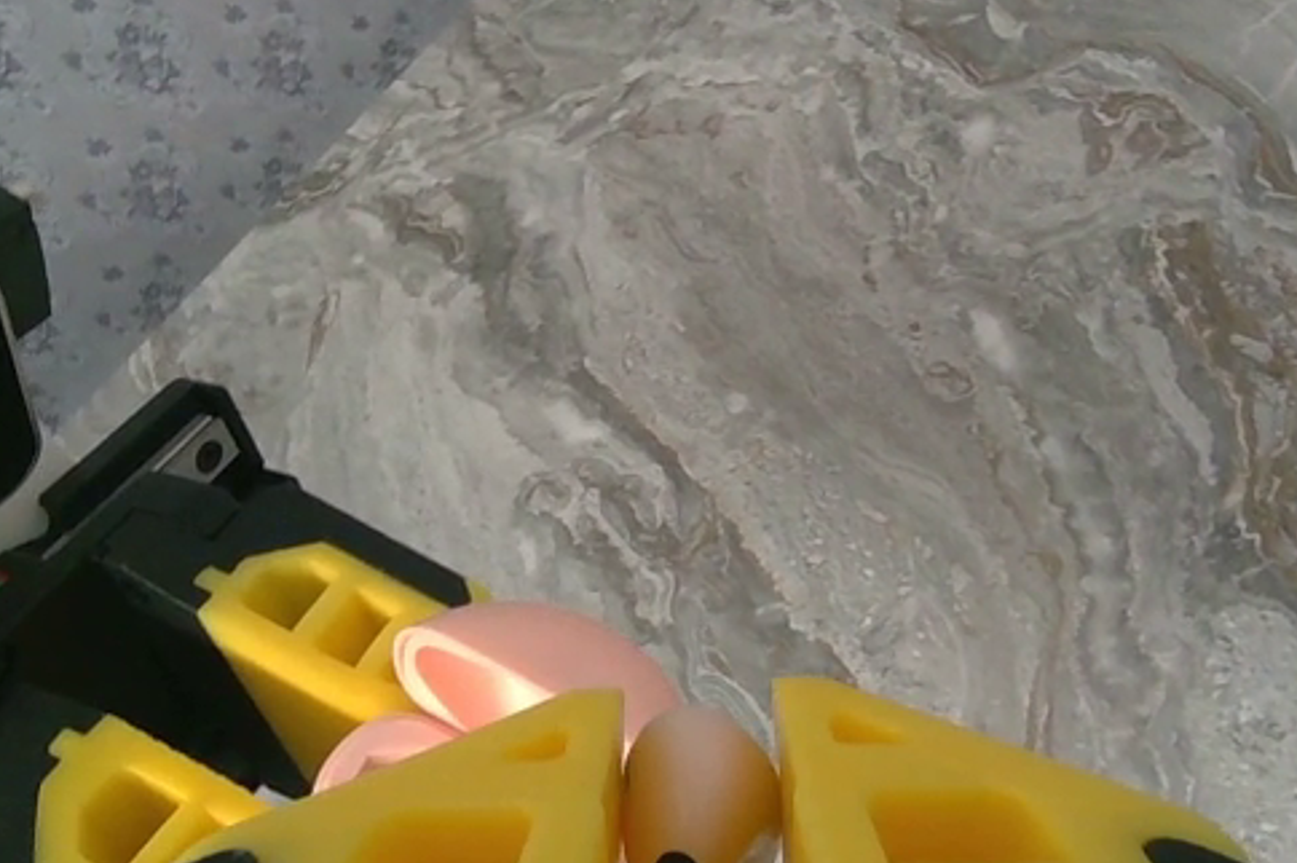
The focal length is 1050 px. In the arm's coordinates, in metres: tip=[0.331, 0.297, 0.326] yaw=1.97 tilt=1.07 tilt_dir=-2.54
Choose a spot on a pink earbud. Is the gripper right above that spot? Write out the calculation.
Pink earbud: pixel (698, 802)
Going straight down, the gripper lands at: (698, 732)
Offset right in the picture: about 0.000 m
Offset up in the picture: about -0.007 m
Picture right, in the arm's axes = (cos(yaw), sin(yaw)) = (cos(1.97), sin(1.97)) = (-0.389, 0.921)
Picture up, in the arm's axes = (-sin(yaw), cos(yaw)) = (-0.921, -0.389)
Move = offset right * picture right + offset up * picture up = 0.000 * (-0.389, 0.921) + (-0.007) * (-0.921, -0.389) = (0.006, 0.003) m
Target = tip + move = (0.331, 0.297) + (0.006, 0.003) = (0.337, 0.300) m
Length of the move = sqrt(0.006^2 + 0.003^2) = 0.007 m
Lined up (within 0.02 m)? 0.007 < 0.02, so yes
